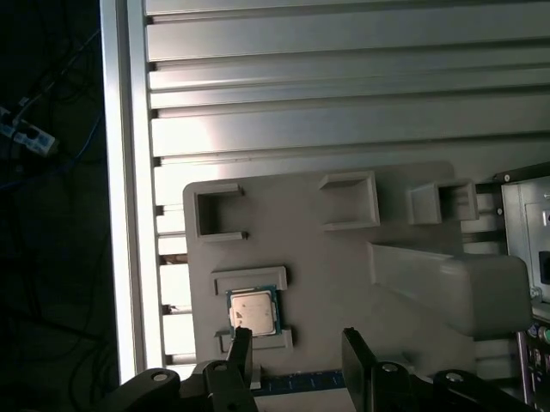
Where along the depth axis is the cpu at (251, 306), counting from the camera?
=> 251 millimeters
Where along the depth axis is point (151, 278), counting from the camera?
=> 272 millimeters
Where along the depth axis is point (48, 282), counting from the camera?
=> 1072 millimeters
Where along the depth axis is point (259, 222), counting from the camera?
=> 268 millimeters
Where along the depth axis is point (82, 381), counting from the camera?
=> 1067 millimeters
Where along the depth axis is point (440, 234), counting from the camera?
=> 270 millimeters
